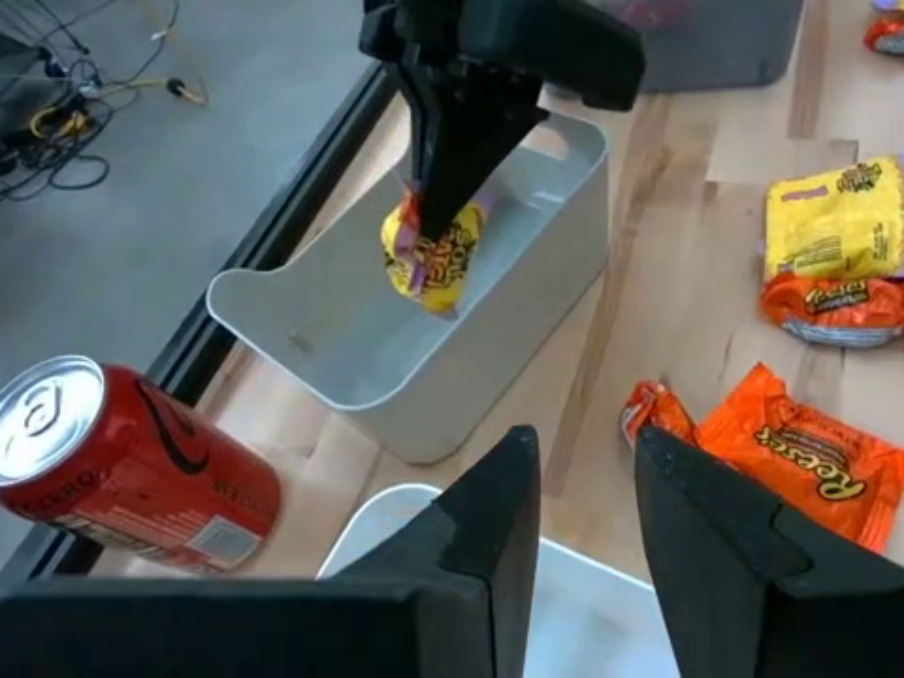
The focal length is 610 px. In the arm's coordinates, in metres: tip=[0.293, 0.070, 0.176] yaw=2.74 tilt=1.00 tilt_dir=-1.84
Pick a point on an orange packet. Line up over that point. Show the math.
Orange packet: pixel (835, 471)
Going straight down, the gripper lands at: (640, 623)
Gap right in the image: about 0.087 m
Gap up in the image: about 0.061 m
Image right, in the arm's axes = (cos(yaw), sin(yaw)) = (cos(2.74), sin(2.74)) = (-0.920, 0.391)
Image up, in the arm's axes = (-sin(yaw), cos(yaw)) = (-0.391, -0.920)
Move = gap right * image right + gap up * image up = 0.087 * (-0.920, 0.391) + 0.061 * (-0.391, -0.920) = (-0.104, -0.022) m
New position = tip + move = (0.293, 0.070) + (-0.104, -0.022) = (0.189, 0.048) m
Length of the move = sqrt((-0.104)^2 + (-0.022)^2) = 0.106 m
Lined up before moving (within 0.02 m)? 0.106 >= 0.02, so no
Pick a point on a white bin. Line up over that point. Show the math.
White bin: pixel (428, 373)
Going straight down, the gripper lands at: (640, 623)
Gap right in the image: about -0.076 m
Gap up in the image: about 0.096 m
Image right, in the arm's axes = (cos(yaw), sin(yaw)) = (cos(2.74), sin(2.74)) = (-0.920, 0.391)
Image up, in the arm's axes = (-sin(yaw), cos(yaw)) = (-0.391, -0.920)
Move = gap right * image right + gap up * image up = -0.076 * (-0.920, 0.391) + 0.096 * (-0.391, -0.920) = (0.032, -0.118) m
New position = tip + move = (0.293, 0.070) + (0.032, -0.118) = (0.325, -0.048) m
Length of the move = sqrt(0.032^2 + (-0.118)^2) = 0.122 m
Lined up before moving (within 0.02 m)? 0.122 >= 0.02, so no
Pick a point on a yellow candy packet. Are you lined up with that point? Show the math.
Yellow candy packet: pixel (839, 213)
Going straight down, the gripper lands at: (640, 623)
Gap right in the image: about 0.126 m
Gap up in the image: about 0.200 m
Image right, in the arm's axes = (cos(yaw), sin(yaw)) = (cos(2.74), sin(2.74)) = (-0.920, 0.391)
Image up, in the arm's axes = (-sin(yaw), cos(yaw)) = (-0.391, -0.920)
Move = gap right * image right + gap up * image up = 0.126 * (-0.920, 0.391) + 0.200 * (-0.391, -0.920) = (-0.194, -0.135) m
New position = tip + move = (0.293, 0.070) + (-0.194, -0.135) = (0.099, -0.065) m
Length of the move = sqrt((-0.194)^2 + (-0.135)^2) = 0.236 m
Lined up (within 0.02 m)? 0.236 >= 0.02, so no
